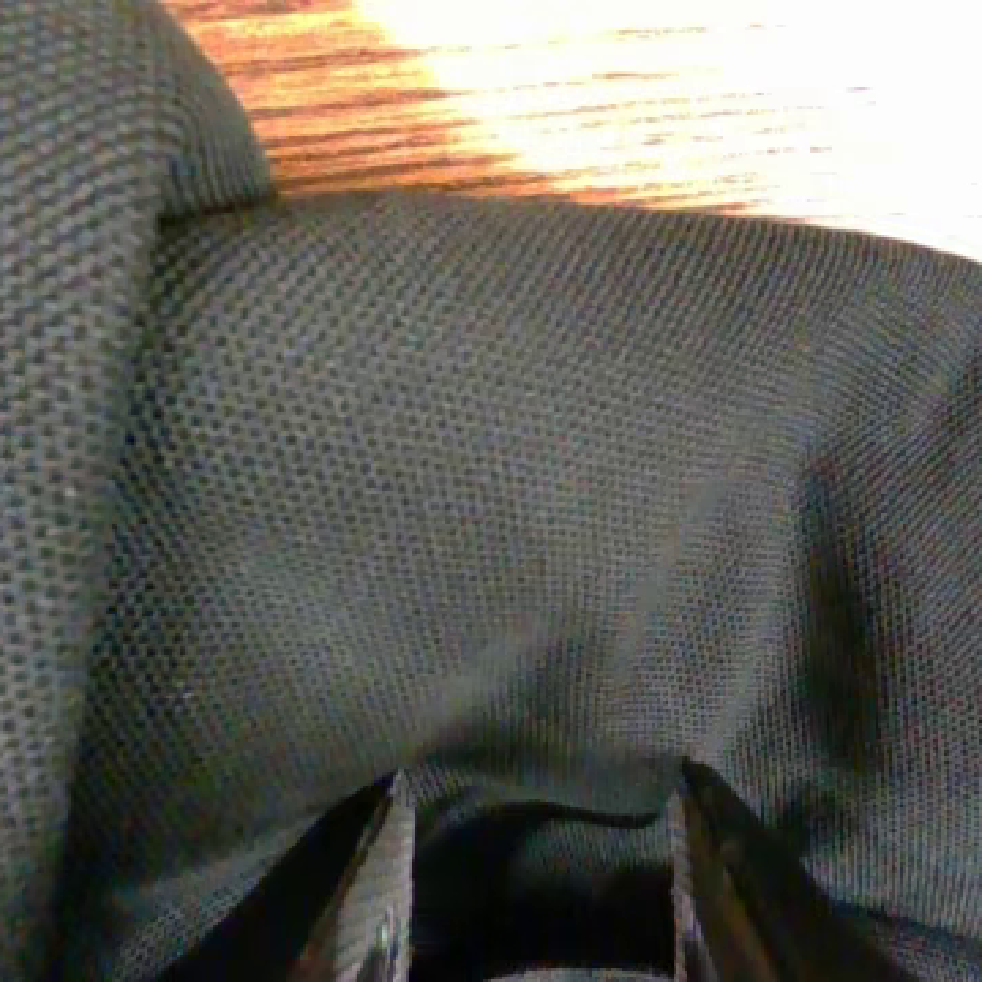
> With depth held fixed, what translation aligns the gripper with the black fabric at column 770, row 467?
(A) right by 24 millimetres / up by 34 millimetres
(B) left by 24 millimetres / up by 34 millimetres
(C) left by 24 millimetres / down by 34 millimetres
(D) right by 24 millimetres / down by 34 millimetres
A
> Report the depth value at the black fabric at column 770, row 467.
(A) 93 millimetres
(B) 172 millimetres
A
